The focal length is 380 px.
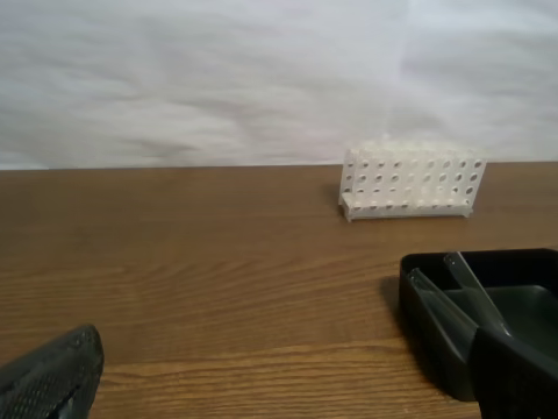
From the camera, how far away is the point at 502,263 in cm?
37.7

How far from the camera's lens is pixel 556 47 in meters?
0.609

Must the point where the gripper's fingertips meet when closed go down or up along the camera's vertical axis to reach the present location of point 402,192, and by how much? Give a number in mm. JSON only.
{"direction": "up", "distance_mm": 58}

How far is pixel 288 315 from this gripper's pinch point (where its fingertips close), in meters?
0.257

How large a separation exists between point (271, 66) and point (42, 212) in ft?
1.232

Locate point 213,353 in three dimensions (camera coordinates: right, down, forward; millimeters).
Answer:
(-53, 117, 307)

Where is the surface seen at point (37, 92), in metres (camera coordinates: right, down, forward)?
(-0.347, -0.168, 0.542)

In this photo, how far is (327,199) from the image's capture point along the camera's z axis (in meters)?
0.546

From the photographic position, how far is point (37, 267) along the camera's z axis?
1.296ft

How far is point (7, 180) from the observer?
1.836 ft

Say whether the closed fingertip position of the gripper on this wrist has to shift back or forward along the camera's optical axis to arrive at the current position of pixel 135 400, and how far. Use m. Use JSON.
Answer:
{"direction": "forward", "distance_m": 0.172}

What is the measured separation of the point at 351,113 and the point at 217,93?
8.59 inches

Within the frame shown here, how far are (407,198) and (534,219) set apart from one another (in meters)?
0.192

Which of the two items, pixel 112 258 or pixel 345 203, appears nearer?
pixel 112 258

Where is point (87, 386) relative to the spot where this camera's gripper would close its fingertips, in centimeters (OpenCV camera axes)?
(-4.9, 0.8, -0.3)

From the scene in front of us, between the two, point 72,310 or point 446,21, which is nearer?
point 72,310

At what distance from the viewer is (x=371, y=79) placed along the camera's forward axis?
596 mm

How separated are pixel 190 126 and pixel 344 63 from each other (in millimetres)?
259

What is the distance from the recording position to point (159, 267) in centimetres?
40.1

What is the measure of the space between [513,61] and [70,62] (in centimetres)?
68.4

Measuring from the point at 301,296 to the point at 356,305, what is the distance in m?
0.053

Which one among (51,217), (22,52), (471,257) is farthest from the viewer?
(22,52)

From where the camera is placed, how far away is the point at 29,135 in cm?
57.1

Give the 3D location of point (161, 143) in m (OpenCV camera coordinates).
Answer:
(-0.188, -0.105, 0.604)

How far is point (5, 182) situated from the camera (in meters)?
0.556

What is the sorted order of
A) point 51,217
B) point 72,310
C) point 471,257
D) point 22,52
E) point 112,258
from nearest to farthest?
point 72,310, point 471,257, point 112,258, point 51,217, point 22,52

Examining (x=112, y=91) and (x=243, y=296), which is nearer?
(x=243, y=296)
